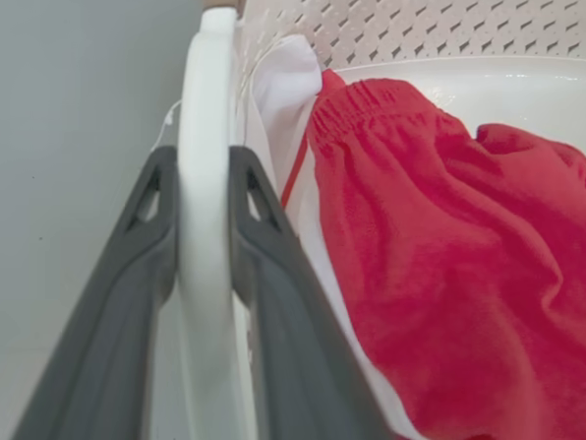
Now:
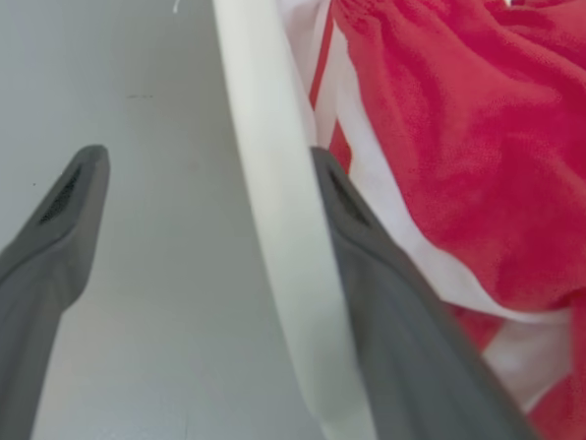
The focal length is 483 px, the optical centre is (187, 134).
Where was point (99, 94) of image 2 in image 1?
[102, 144]
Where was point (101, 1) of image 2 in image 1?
[116, 56]
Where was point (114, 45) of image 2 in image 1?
[122, 99]
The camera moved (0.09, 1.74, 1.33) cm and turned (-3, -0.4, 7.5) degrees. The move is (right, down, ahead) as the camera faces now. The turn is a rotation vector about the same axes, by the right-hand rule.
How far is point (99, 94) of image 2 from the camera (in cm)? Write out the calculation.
In image 1: (102, 144)
Lens distortion: small
Without the rotation = (102, 144) rotated by (3, 0.4, -7.5) degrees = (106, 130)
Disparity in y = 130 - 94 = 36 px
Pixels from centre = 130 - 134 = -4 px
Depth = (focal length * move down - pixels from centre * move ahead) / disparity = (483 * 1.74 - (-4) * 1.33) / 36 = (840.42 - (-5.32)) / 36 = 845.74 / 36 = 23.5 cm
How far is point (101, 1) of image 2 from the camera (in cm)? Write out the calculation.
In image 1: (116, 56)
Lens distortion: small
Without the rotation = (116, 56) rotated by (3, 0.4, -7.5) degrees = (107, 40)
Disparity in y = 40 - 1 = 39 px
Pixels from centre = 40 - 134 = -94 px
Depth = (focal length * move down - pixels from centre * move ahead) / disparity = (483 * 1.74 - (-94) * 1.33) / 39 = (840.42 - (-125.02)) / 39 = 965.44 / 39 = 24.8 cm
